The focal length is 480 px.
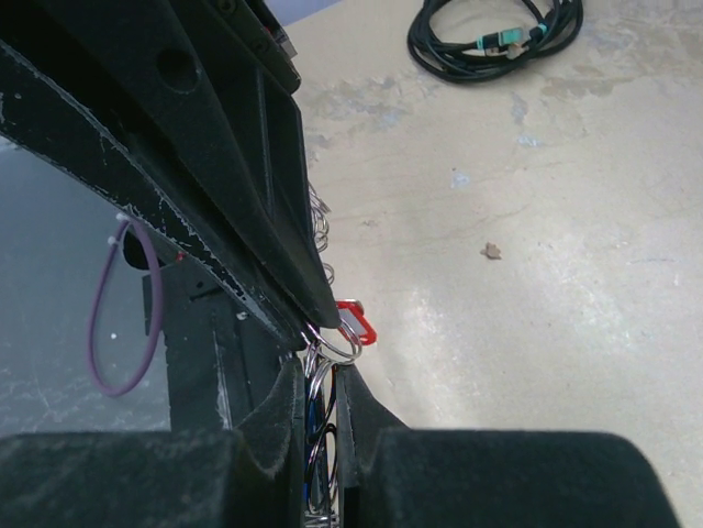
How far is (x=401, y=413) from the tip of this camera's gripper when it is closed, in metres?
0.211

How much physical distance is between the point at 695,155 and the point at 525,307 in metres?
0.185

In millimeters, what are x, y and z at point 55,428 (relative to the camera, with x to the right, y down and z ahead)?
(-257, 142, 396)

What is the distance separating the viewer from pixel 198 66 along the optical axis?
10.2cm

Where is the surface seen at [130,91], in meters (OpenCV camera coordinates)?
(-0.047, -0.037, 0.100)

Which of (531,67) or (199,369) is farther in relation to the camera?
(531,67)

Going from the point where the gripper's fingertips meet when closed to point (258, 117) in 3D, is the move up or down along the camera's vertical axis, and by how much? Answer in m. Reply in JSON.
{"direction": "up", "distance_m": 0.080}

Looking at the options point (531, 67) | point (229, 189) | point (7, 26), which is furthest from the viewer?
point (531, 67)

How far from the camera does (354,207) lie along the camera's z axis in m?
0.440

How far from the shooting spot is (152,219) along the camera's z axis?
0.382ft

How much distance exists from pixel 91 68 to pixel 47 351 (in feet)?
1.420

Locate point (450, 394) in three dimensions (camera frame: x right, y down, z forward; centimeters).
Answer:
(7.0, 9.2, 33.8)

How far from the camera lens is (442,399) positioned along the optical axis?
33.7 centimetres

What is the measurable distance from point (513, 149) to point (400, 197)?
0.353 feet

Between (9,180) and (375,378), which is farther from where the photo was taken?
(9,180)

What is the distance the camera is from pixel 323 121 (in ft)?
1.663

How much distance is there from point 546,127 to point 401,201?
14.4cm

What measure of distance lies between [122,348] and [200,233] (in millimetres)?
356

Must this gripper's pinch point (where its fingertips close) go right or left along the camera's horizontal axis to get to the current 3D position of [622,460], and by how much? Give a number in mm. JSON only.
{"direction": "right", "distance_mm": 27}

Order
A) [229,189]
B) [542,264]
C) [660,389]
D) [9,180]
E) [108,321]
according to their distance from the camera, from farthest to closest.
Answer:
[9,180], [108,321], [542,264], [660,389], [229,189]

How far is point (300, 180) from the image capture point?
15.3 centimetres

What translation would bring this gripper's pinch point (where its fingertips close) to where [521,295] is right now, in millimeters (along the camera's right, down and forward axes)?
(135, -14, 215)

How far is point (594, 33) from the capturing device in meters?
0.472

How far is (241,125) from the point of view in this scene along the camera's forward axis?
0.447 feet

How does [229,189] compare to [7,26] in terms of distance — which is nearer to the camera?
[7,26]

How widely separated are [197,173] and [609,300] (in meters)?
0.322

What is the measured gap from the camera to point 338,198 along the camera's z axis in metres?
0.450
